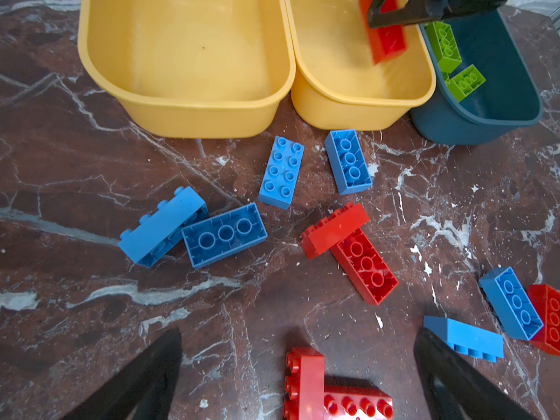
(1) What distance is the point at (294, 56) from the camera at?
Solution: 21.6 cm.
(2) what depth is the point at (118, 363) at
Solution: 18.5 cm.
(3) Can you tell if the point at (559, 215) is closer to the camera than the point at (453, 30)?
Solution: Yes.
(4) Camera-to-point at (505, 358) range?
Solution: 24.1 cm.
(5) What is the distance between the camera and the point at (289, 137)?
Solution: 26.9 cm.
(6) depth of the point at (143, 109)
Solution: 19.1 cm.
